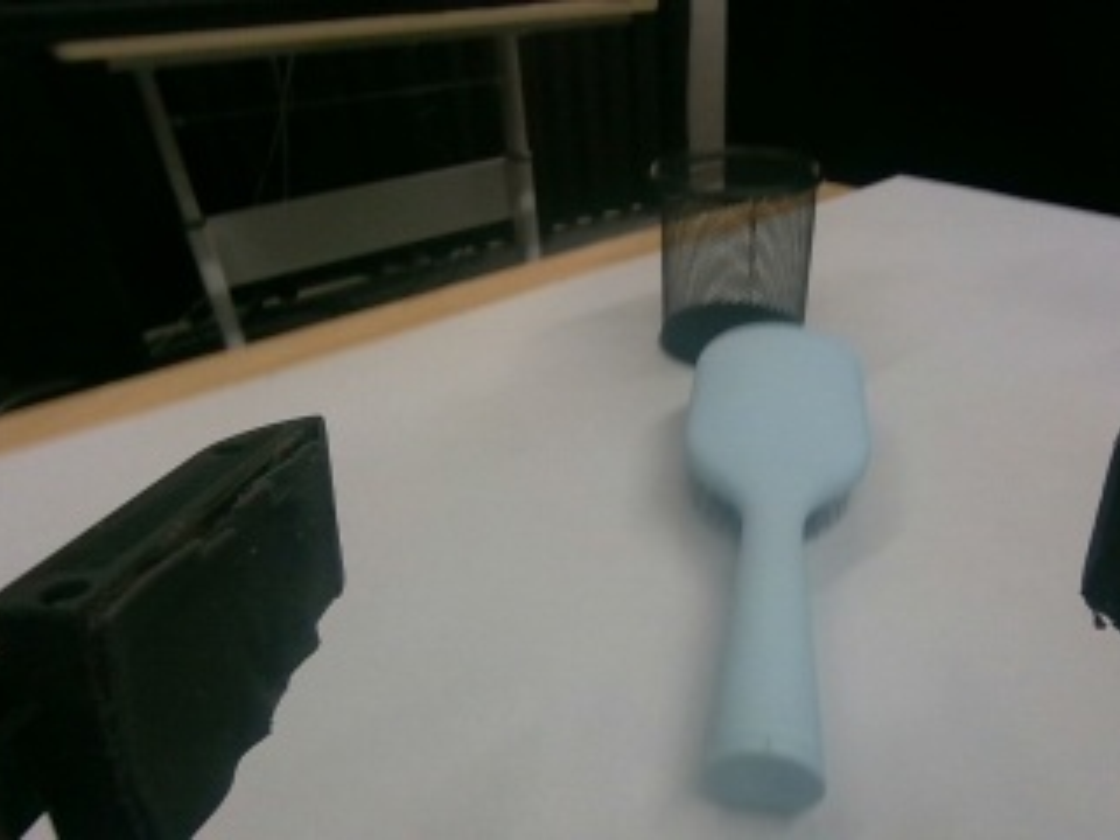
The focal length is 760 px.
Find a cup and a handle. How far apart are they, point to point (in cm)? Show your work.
Cup: pixel (736, 243), depth ≈ 37.2 cm
Handle: pixel (768, 649), depth ≈ 20.9 cm
Gap in the image plane ≈ 15.0 cm
Depth gap = 37.2 - 20.9 = 16.3 cm
Straight-line distance = √(gap in the image plane² + depth gap²) = √(15.0² + 16.3²) = 22.2 cm
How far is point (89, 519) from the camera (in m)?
0.317
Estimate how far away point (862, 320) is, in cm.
46.3
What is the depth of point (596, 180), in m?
2.602
